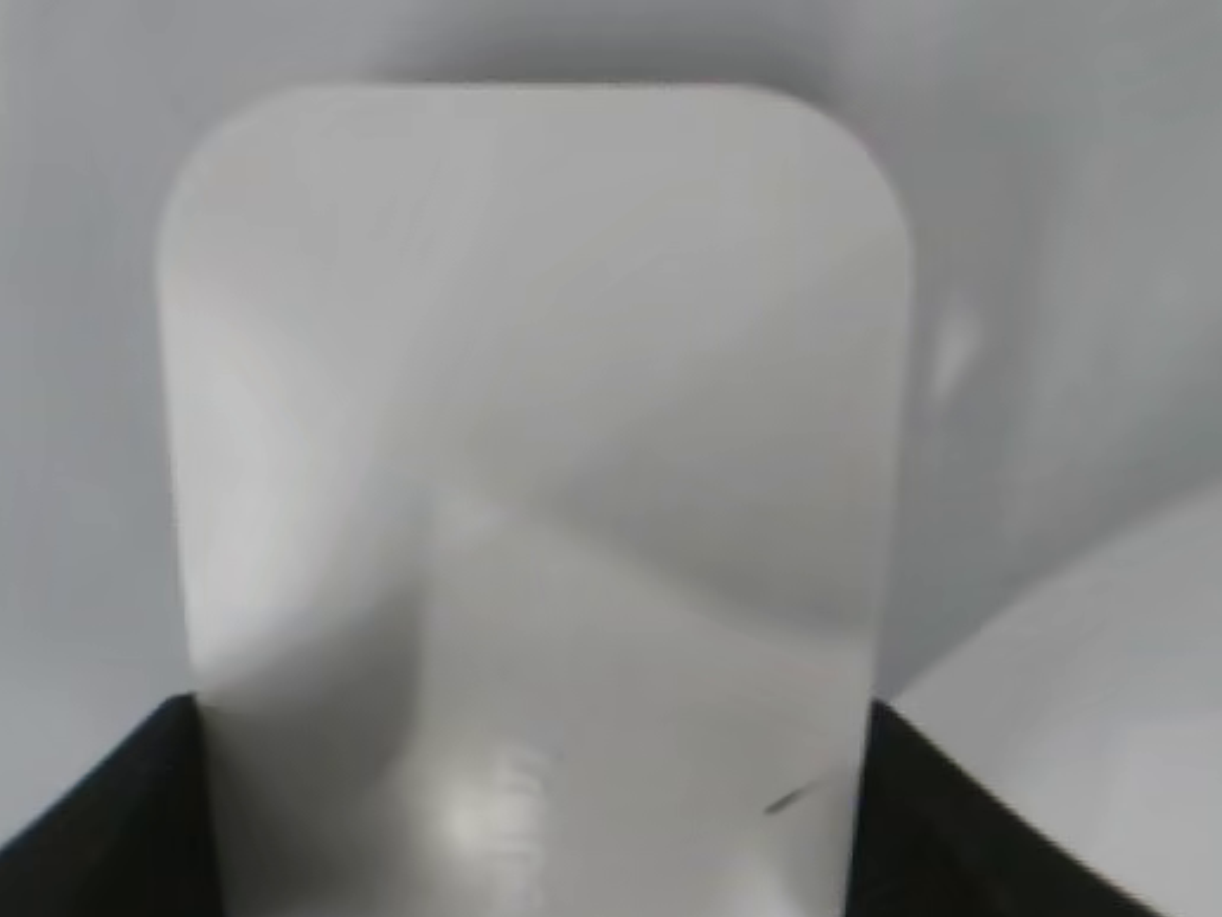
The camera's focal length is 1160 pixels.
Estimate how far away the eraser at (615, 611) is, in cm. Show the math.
Physical size ≈ 6.1 cm
Opposite edges: (185, 611), (877, 611)
Apparent size = 877 − 185 = 692 px
Depth = focal length × physical size / apparent size = 1160 × 6.1 / 692 = 10.2 cm
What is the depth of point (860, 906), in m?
0.102
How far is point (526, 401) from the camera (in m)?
0.097
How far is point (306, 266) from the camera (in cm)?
9.6
